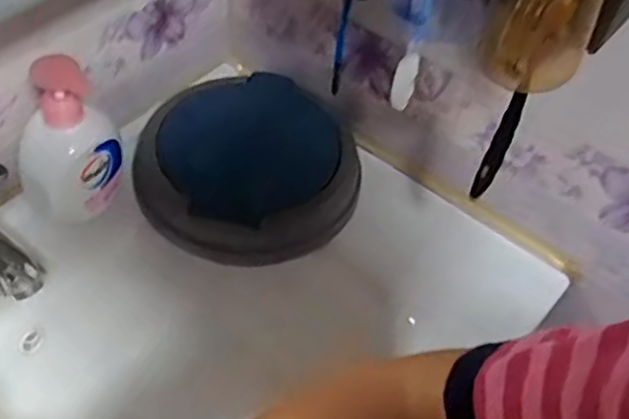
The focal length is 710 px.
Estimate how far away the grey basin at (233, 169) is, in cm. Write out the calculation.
Edges: (132, 171), (361, 171)
True size ≈ 24.2 cm
Size in pixels = 361 − 132 = 229 px
Depth = focal length × true size ÷ size in pixels = 710 × 24.2 ÷ 229 = 75.0 cm
